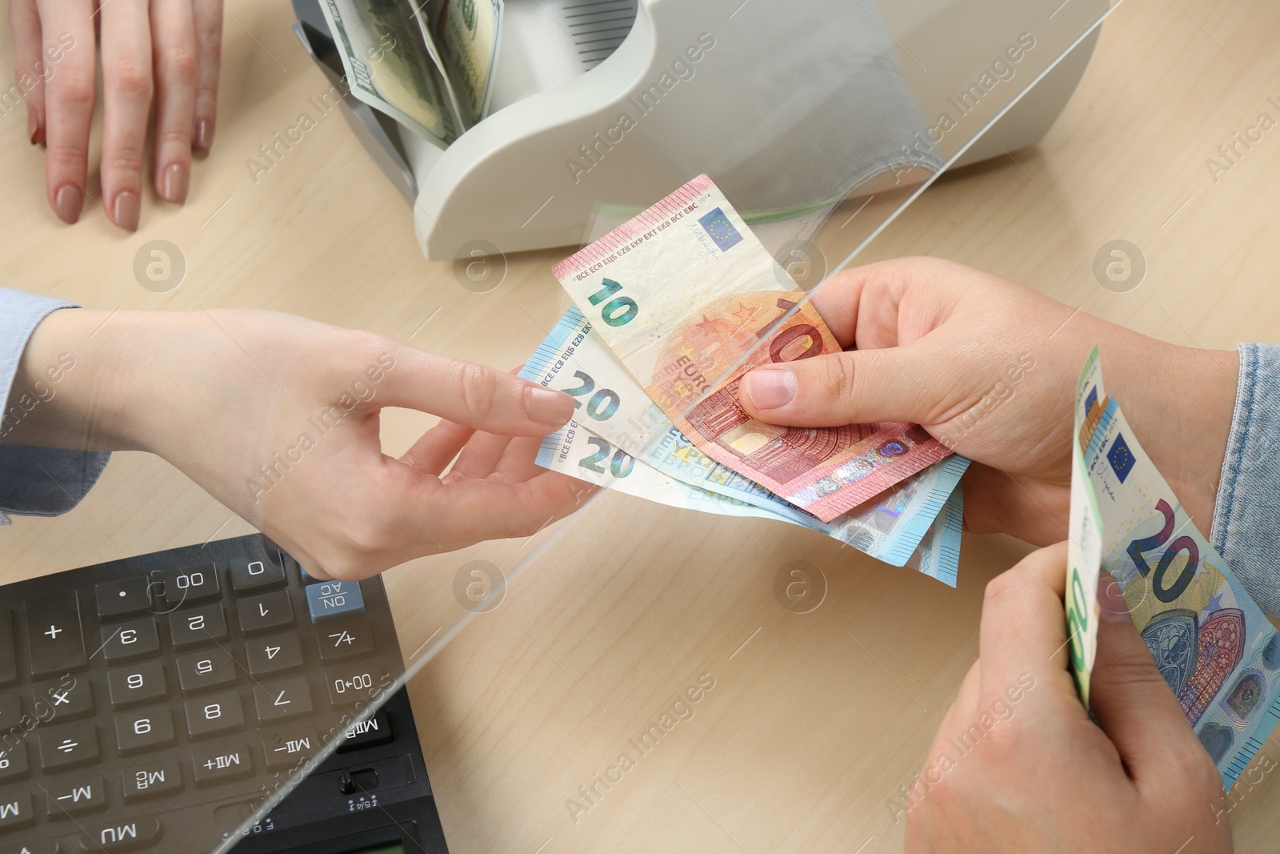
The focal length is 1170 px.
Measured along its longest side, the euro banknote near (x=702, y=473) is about five inches.
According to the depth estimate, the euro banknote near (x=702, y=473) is fourteen inches from the camera.
